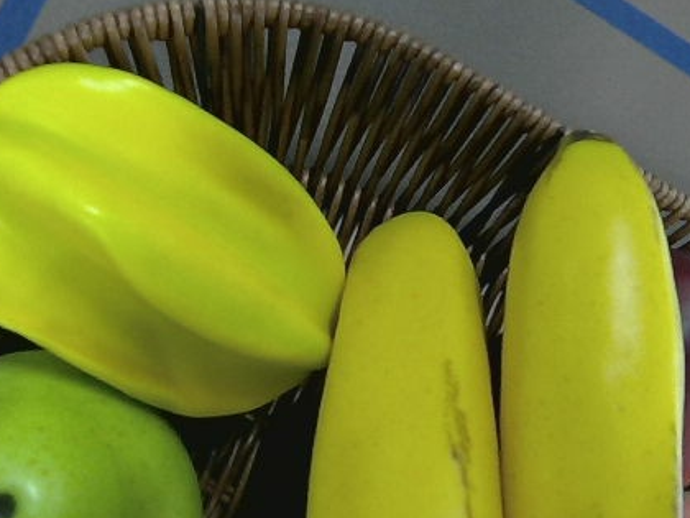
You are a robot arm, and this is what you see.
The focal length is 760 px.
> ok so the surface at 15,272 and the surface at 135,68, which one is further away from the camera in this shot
The surface at 135,68.
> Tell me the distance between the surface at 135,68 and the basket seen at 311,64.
About 4.6 cm.
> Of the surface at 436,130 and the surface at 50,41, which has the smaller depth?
The surface at 50,41.
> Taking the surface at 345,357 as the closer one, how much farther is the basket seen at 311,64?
About 5.3 cm.
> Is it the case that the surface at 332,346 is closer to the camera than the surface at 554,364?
No.
